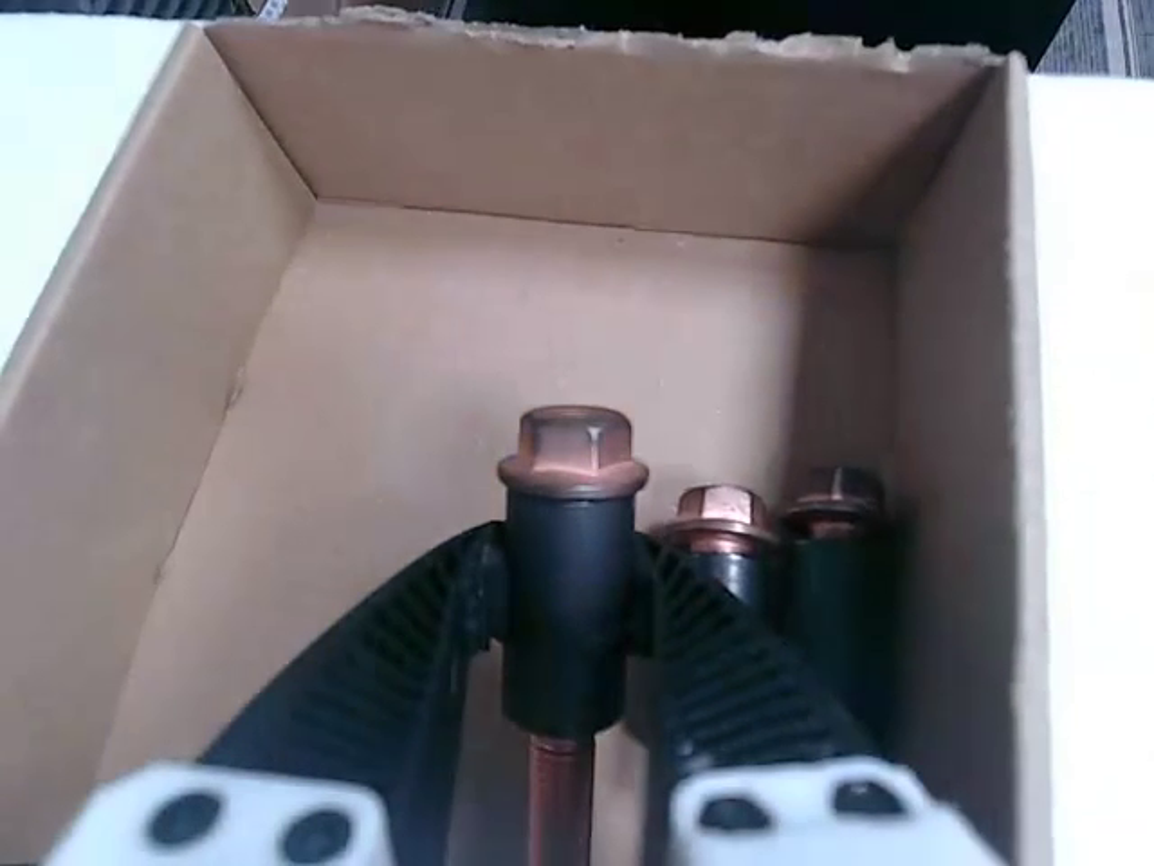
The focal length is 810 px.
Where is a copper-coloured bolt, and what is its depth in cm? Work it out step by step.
Pixel: (574, 450)
Edges: (573, 406), (573, 498)
Size in pixels = 498 - 406 = 92 px
Real size: about 1.4 cm
Distance from the camera = focal length * real size / size in pixels = 810 * 1.4 / 92 = 12.3 cm
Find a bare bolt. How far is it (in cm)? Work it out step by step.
Pixel: (842, 497)
Edges: (794, 501), (884, 501)
Size in pixels = 884 - 794 = 90 px
Real size: about 1.5 cm
Distance from the camera = focal length * real size / size in pixels = 810 * 1.5 / 90 = 13.5 cm
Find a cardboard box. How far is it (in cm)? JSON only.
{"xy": [379, 233], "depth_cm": 19.6}
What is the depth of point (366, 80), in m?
0.162
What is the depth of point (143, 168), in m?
0.149
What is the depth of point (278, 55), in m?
0.160
